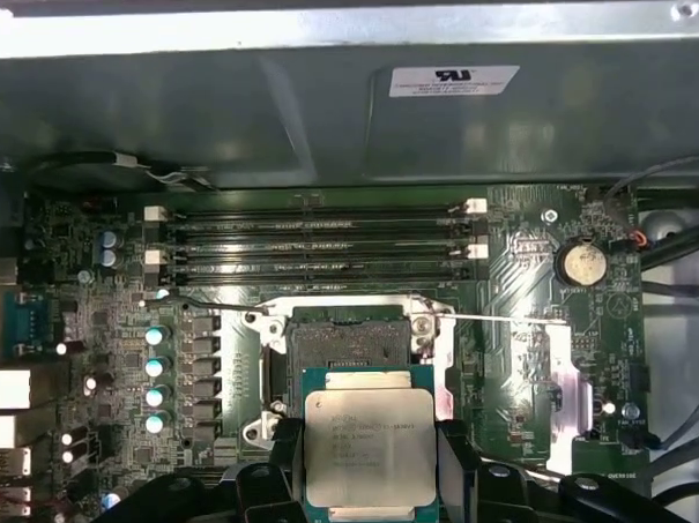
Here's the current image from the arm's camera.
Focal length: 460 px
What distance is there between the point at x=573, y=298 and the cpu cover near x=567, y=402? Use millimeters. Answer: approx. 68 millimeters
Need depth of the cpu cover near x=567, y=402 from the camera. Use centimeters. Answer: approx. 17 centimeters
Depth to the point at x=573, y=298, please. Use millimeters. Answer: approx. 223 millimeters
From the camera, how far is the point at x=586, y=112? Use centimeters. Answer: approx. 14 centimeters
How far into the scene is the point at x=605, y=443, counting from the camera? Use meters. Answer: approx. 0.22 meters
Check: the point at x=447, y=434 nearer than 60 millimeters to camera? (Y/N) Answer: N
